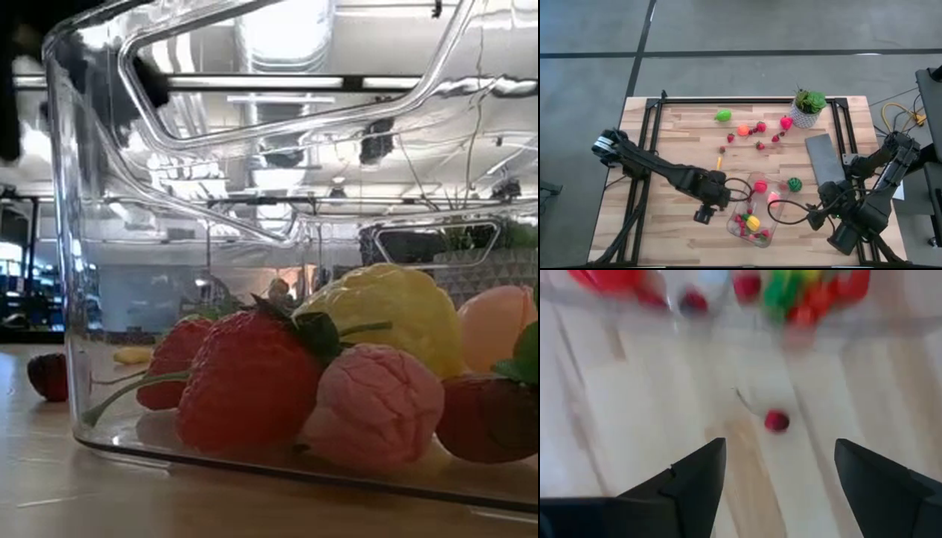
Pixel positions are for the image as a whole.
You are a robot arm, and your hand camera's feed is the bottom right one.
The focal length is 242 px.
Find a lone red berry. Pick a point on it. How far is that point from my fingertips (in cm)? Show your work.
Where the fingertips would meet: pixel (781, 448), depth: about 11.0 cm
Lone red berry: pixel (777, 421), depth: about 19.6 cm
Ahead = object depth - fingertip depth = 19.6 - 11.0 = 8.6 cm
Right of the fingertips: about 0.4 cm
Down from the fingertips: about -0.7 cm
Straight-line distance = sqrt(ahead^2 + right^2 + down^2) = sqrt(8.6^2 + 0.4^2 + (-0.7)^2) = 8.6 cm
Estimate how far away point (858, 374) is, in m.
0.212
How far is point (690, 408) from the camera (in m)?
0.212
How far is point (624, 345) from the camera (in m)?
0.210
